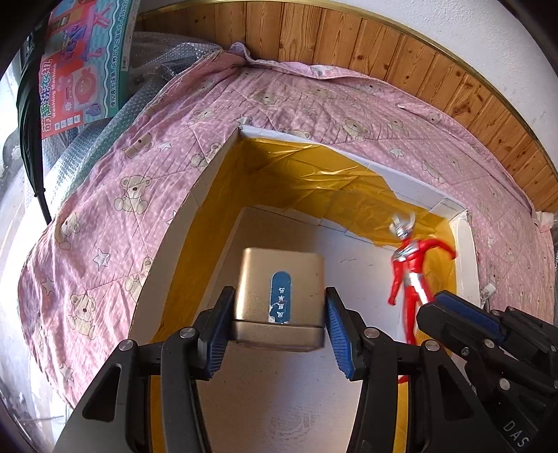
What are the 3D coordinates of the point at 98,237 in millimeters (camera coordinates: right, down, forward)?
(-250, 2, 219)

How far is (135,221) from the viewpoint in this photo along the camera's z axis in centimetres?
23.7

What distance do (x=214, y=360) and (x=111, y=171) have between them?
1.183 ft

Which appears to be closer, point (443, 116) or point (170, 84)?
point (170, 84)

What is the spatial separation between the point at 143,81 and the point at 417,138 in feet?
2.141

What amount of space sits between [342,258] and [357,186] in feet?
0.309

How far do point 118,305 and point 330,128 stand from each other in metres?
0.414

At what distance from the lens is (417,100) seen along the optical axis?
37.3cm

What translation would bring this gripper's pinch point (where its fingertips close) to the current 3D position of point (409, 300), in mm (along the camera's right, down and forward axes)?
(96, 12, 1)

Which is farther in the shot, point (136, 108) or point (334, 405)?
point (136, 108)

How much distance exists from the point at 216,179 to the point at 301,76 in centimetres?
44.3

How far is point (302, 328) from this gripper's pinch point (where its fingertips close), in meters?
0.043

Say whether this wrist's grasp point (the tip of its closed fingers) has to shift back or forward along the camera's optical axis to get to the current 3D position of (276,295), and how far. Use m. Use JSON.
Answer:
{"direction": "back", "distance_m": 0.036}

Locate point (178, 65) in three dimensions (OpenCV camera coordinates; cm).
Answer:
(-22.9, -38.9, 33.1)

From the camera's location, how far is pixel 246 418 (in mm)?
160

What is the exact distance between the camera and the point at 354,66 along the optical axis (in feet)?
1.241

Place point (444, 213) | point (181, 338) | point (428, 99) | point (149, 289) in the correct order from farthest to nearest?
point (428, 99), point (444, 213), point (149, 289), point (181, 338)

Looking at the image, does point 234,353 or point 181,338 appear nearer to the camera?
point 181,338

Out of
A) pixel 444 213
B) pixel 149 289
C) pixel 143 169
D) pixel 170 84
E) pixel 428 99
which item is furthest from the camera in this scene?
pixel 428 99

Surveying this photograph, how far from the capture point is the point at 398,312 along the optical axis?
0.719 ft

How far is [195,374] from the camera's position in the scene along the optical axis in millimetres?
63

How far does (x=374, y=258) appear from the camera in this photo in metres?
0.246

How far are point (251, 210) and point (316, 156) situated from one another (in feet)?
0.371

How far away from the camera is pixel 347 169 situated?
164mm

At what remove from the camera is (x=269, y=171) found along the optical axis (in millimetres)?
194

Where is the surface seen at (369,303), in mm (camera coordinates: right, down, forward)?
(104, 77, 222)

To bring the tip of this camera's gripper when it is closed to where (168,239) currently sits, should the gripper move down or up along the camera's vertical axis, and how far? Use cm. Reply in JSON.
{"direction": "up", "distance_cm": 3.3}
